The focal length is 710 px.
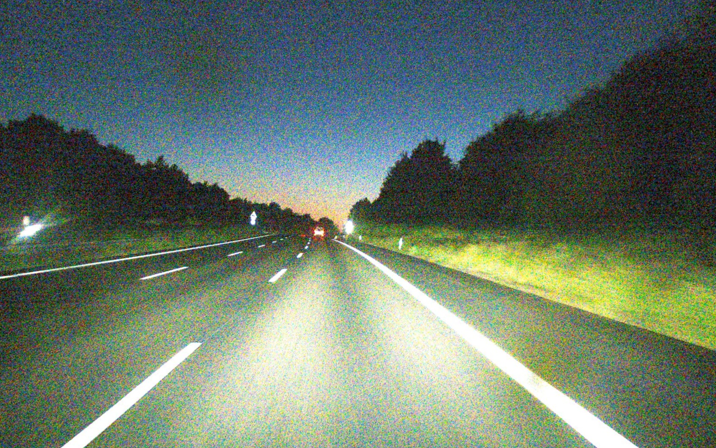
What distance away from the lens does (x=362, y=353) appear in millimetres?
8871

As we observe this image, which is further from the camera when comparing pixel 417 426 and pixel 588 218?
pixel 588 218

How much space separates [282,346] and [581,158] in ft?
75.9

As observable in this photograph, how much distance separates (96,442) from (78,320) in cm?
702

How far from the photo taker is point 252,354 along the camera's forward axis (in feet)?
28.4

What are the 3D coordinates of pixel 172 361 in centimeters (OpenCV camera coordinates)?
(-213, 150, 816)

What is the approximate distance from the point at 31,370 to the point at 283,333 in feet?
12.4

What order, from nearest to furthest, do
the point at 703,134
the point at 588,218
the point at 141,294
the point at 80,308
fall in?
1. the point at 80,308
2. the point at 141,294
3. the point at 703,134
4. the point at 588,218

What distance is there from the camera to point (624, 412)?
20.2 feet

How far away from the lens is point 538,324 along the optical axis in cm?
1184

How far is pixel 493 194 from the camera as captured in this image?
136 feet

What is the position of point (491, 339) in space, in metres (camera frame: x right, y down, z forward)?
(1.90, 1.56, 10.13)

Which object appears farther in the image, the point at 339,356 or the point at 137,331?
the point at 137,331

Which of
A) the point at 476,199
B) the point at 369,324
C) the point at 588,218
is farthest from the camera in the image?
the point at 476,199

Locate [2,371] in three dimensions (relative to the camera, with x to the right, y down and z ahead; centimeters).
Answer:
(-377, 149, 752)

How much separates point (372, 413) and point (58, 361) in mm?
4170

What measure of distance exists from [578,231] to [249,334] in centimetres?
1650

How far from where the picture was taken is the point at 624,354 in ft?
29.7

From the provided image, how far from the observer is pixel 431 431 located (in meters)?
5.47

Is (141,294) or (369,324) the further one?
(141,294)

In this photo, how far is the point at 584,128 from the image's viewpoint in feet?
103

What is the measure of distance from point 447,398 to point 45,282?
15690mm

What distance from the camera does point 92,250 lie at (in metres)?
33.0
